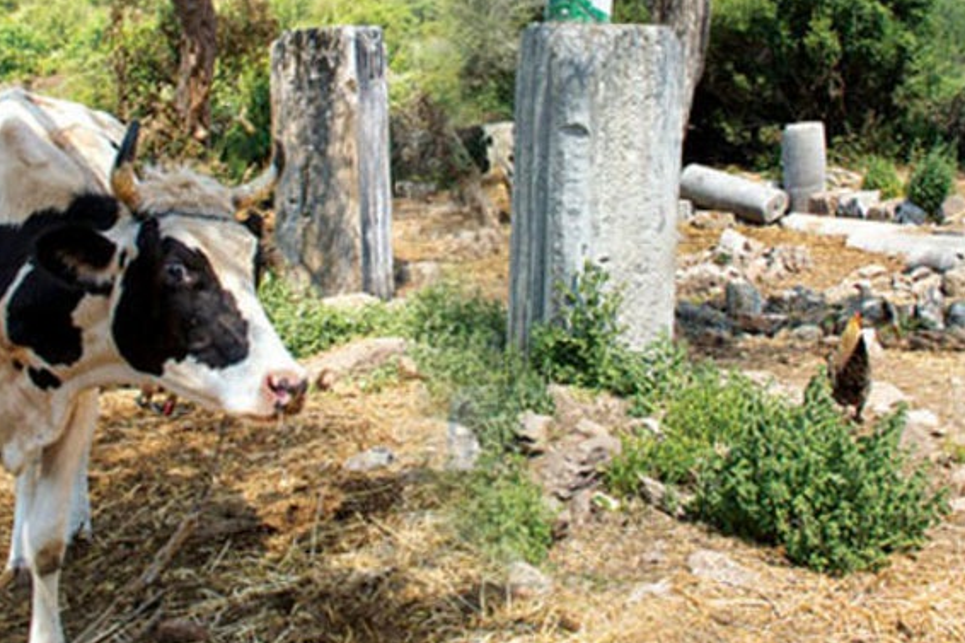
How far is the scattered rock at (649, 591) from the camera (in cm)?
475.4
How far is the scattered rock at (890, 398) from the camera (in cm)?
684.0
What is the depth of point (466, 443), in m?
5.977
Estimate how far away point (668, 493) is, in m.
5.539
